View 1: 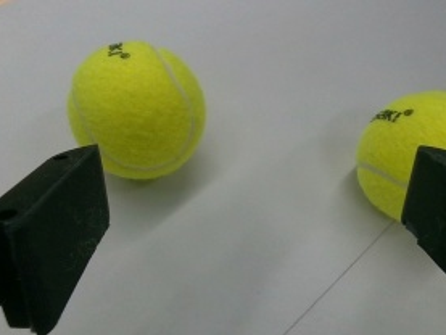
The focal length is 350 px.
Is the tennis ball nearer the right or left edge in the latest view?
left
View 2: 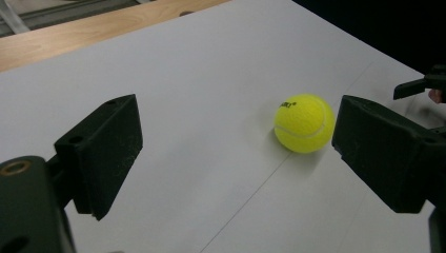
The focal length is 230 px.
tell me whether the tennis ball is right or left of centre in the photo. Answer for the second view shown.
right
